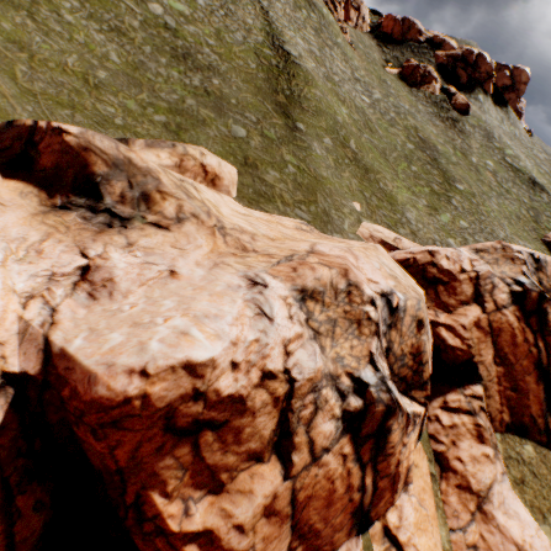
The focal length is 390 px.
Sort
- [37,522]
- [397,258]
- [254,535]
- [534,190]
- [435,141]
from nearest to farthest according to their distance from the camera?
[37,522] < [254,535] < [397,258] < [435,141] < [534,190]

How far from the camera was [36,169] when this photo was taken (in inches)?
655

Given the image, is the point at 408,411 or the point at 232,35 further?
the point at 232,35

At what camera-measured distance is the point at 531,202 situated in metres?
50.4

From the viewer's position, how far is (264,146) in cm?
2821

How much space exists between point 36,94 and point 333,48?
37.9m

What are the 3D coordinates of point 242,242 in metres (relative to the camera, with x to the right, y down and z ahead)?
(-1.43, -1.55, 17.72)

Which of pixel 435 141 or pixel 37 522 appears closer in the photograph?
pixel 37 522

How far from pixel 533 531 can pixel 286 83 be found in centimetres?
3484

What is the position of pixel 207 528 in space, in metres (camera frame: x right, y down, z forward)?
(-1.69, 6.45, 10.71)

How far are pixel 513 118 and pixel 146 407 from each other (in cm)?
7897

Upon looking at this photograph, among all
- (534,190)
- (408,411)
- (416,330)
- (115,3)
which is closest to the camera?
(408,411)

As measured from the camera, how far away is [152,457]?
10.3 metres

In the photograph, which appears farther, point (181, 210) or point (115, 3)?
point (115, 3)

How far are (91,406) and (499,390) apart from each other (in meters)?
21.3

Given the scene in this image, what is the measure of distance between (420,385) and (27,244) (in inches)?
633

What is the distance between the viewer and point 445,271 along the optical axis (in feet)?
75.3

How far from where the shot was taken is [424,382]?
17087 mm

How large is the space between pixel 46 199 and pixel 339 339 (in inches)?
499

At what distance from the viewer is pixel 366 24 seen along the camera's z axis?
62286 mm

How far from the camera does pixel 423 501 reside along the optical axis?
55.9 feet

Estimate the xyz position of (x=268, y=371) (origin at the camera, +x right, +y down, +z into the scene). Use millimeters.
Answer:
(-175, 2804, 11919)

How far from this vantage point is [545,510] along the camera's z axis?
19.9m
